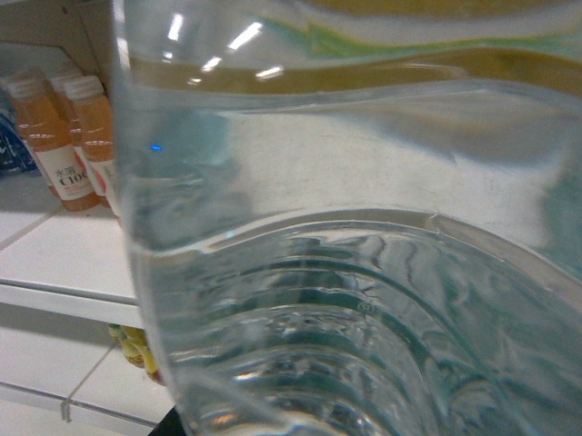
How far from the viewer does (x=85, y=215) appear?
573mm

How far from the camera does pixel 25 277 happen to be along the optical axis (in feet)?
1.520

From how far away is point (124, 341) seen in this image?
62.2 centimetres

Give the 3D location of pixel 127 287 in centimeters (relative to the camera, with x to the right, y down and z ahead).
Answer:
(-19.8, 6.9, 41.8)

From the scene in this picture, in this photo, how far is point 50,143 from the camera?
21.60 inches

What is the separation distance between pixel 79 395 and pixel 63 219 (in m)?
0.318

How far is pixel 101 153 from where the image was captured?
0.502 metres

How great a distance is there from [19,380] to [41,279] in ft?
1.250

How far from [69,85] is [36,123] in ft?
0.359

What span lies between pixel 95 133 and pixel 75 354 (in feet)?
1.550

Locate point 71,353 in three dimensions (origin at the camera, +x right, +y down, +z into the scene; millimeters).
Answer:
(-456, 253, 723)

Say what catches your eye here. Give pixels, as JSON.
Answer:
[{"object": "clear ribbed water bottle", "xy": [365, 272]}]

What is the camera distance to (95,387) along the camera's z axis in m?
0.648

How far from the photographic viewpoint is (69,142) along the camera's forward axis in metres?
0.555

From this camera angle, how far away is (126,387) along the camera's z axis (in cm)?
64.0
